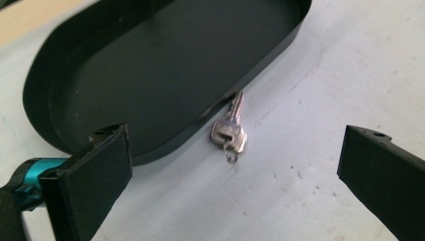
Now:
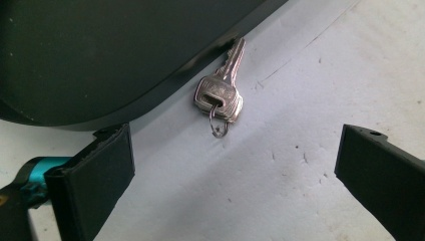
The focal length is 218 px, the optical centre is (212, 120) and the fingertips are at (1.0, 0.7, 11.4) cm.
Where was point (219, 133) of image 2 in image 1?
[231, 160]
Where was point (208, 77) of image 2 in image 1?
[220, 120]
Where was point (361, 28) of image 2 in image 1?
[325, 77]
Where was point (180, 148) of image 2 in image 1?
[203, 174]
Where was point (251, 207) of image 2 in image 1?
[262, 218]
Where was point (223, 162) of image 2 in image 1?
[236, 183]
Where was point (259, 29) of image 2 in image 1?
[252, 84]
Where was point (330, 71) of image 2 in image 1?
[308, 109]
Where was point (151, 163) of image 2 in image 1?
[181, 188]
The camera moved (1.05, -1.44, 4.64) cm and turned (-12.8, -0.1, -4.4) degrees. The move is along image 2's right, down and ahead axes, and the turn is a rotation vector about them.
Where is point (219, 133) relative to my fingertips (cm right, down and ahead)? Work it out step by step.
Same point in image 1: (231, 160)
Lens distortion: small
With the camera's turn undone = (231, 160) rotated by (12.8, 0.1, 4.4) degrees = (230, 112)
Parallax in y = 112 − 133 = -21 px
Pixels from centre = 112 − 120 = -8 px
Depth = (focal length × move down − pixels from centre × move ahead) ÷ parallax = (218 × (-1.44) − (-8) × 4.64) ÷ (-21) = (-313.92 − (-37.12)) ÷ (-21) = -276.8 ÷ (-21) = 13.2 cm
Right of the camera = (x − centre x) × depth ÷ focal length = (219 − 212) × 13.2 ÷ 218 = 0.4 cm
Down from the camera = (y − centre y) × depth ÷ focal length = (133 − 120) × 13.2 ÷ 218 = 0.8 cm
From the fingertips = (right, down, depth) − fingertips = (0.4, 0.8, 13.2) − (1.0, 0.7, 11.4) = (-0.6, 0.1, 1.8) cm
Would the fingertips close on that exact spot? no
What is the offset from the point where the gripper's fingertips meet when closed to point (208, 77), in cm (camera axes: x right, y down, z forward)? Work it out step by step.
Same point in image 1: (220, 120)
Lens distortion: small
With the camera's turn undone = (220, 120) rotated by (12.8, 0.1, 4.4) degrees = (222, 71)
Parallax in x = 222 − 208 = 14 px
Pixels from centre = 222 − 212 = 10 px
Depth = (focal length × move right − pixels from centre × move ahead) ÷ parallax = (218 × 1.05 − 10 × 4.64) ÷ 14 = (228.9 − 46.4) ÷ 14 = 182.5 ÷ 14 = 13.0 cm
Right of the camera = (x − centre x) × depth ÷ focal length = (208 − 212) × 13.0 ÷ 218 = -0.2 cm
Down from the camera = (y − centre y) × depth ÷ focal length = (77 − 120) × 13.0 ÷ 218 = -2.6 cm
From the fingertips = (right, down, depth) − fingertips = (-0.2, -2.6, 13.0) − (1.0, 0.7, 11.4) = (-1.2, -3.3, 1.6) cm
Would the fingertips close on that exact spot? no
